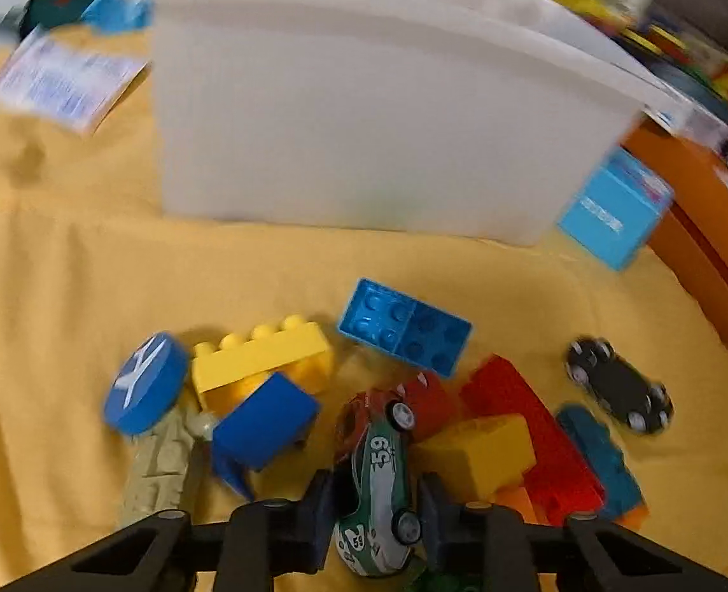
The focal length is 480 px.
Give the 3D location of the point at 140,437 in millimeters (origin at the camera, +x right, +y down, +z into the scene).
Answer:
(-75, 45, 141)

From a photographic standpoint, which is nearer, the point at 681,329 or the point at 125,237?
the point at 125,237

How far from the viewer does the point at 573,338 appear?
246 mm

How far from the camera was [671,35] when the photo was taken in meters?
0.41

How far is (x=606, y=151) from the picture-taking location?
0.792 feet

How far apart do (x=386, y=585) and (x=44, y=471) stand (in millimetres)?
127

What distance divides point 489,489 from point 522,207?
183 mm

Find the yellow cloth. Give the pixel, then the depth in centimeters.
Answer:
(26, 305), 17.1 centimeters

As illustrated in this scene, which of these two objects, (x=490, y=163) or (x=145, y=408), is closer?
(x=145, y=408)

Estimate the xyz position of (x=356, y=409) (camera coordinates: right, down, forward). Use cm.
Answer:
(-0.3, 3.7, 15.3)

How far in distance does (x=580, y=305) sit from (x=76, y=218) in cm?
28.9

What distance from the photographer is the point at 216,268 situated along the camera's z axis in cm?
21.7

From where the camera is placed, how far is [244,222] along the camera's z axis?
24.3cm

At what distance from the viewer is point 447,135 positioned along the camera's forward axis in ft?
0.72

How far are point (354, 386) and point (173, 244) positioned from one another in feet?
0.38

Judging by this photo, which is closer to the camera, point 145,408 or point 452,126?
point 145,408

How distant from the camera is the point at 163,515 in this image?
86 millimetres

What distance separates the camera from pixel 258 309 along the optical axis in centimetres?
20.5
